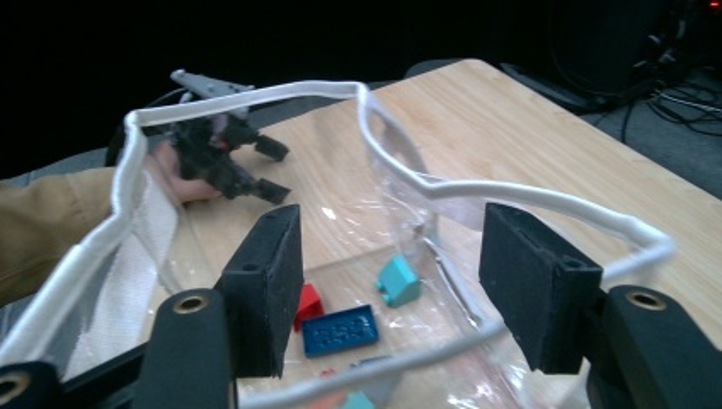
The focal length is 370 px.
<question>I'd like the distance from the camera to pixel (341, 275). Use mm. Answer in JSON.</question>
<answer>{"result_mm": 366}</answer>
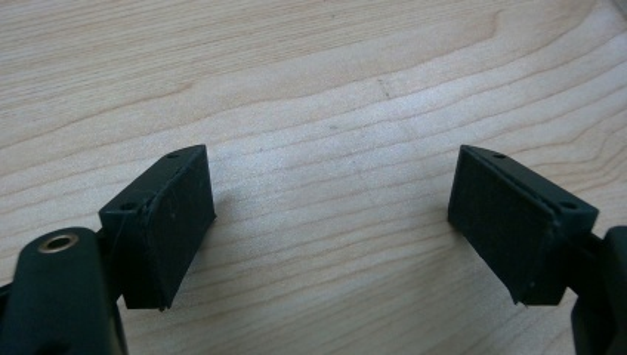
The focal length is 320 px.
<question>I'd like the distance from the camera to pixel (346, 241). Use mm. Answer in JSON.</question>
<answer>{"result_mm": 99}</answer>
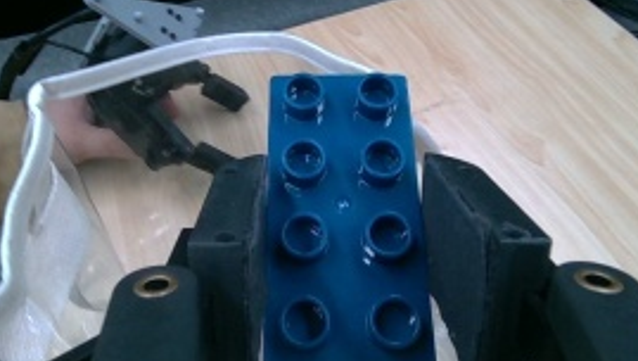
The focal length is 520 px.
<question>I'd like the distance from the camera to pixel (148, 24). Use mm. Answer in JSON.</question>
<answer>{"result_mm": 330}</answer>
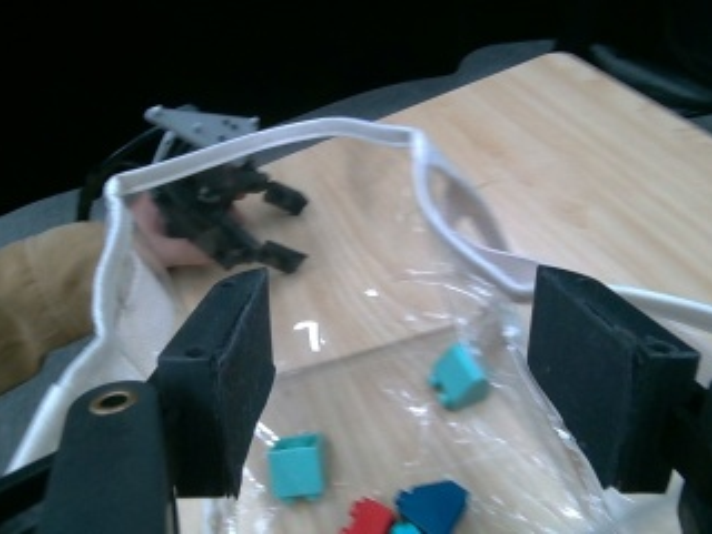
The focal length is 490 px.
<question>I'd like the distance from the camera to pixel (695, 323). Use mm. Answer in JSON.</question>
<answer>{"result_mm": 140}</answer>
